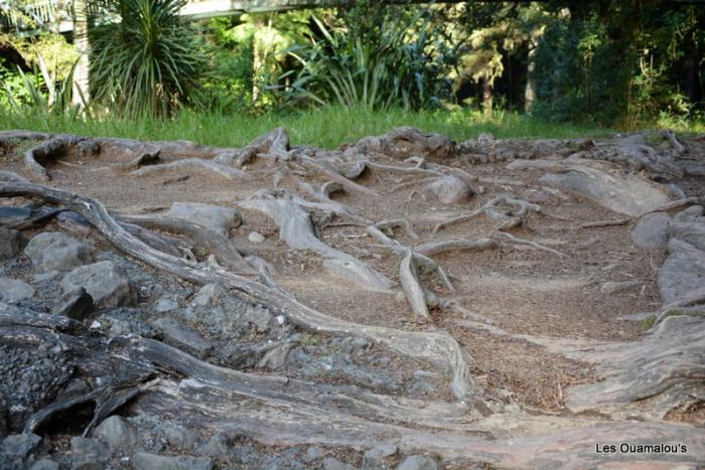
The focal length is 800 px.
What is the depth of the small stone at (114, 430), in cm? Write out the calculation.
Opposite edges: (101, 422), (132, 445)
Actual span ~ 14.4 cm
Span in pixels = sqrt((132 - 101)**2 + (445 - 422)**2) = 39 px
Distance from the camera = focal length * actual span / span in pixels = 800 * 14.4 / 39 = 295.4 cm
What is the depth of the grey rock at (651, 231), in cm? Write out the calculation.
Opposite edges: (630, 231), (668, 231)
Actual span ~ 29.1 cm
Span in pixels = 668 - 630 = 38 px
Distance from the camera = focal length * actual span / span in pixels = 800 * 29.1 / 38 = 612.6 cm
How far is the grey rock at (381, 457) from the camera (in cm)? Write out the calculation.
Opposite edges: (364, 453), (398, 453)
Actual span ~ 12.6 cm
Span in pixels = 398 - 364 = 34 px
Distance from the camera = focal length * actual span / span in pixels = 800 * 12.6 / 34 = 296.5 cm
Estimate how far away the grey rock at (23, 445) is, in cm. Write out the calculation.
Opposite edges: (0, 444), (37, 446)
Actual span ~ 13.1 cm
Span in pixels = sqrt((37 - 0)**2 + (446 - 444)**2) = 37 px
Distance from the camera = focal length * actual span / span in pixels = 800 * 13.1 / 37 = 283.2 cm
